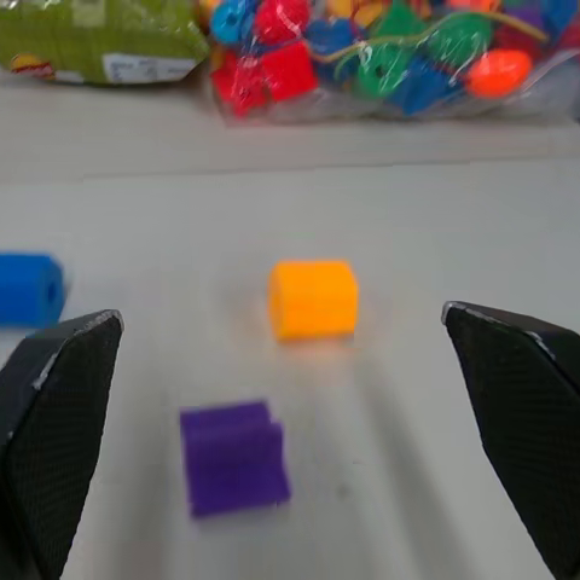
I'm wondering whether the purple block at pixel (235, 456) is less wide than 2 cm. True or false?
False.

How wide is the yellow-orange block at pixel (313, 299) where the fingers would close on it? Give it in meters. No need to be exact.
Just about 0.04 m.

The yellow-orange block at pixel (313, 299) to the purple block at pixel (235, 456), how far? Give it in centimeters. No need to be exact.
Roughly 7 cm.

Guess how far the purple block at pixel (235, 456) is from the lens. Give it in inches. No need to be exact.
6 in.

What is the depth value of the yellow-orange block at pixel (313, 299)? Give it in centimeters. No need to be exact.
Maybe 18 cm.

